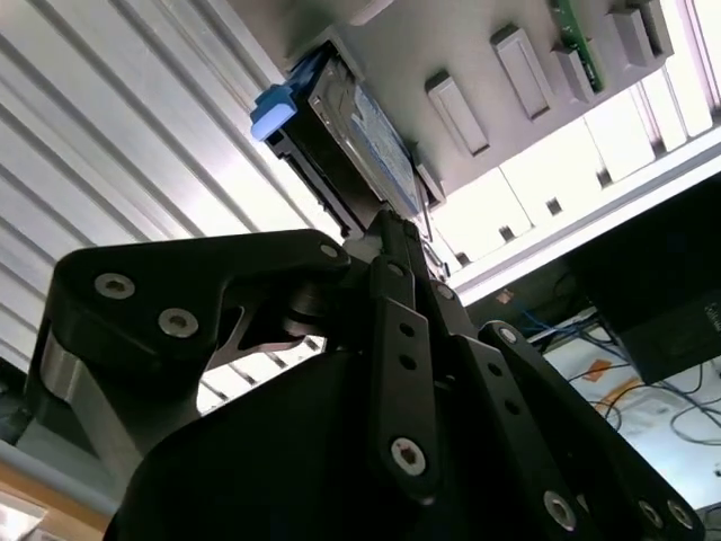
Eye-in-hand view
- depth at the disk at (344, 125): 17.1 cm.
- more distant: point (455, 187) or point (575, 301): Point (575, 301).
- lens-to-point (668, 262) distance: 104.8 cm.
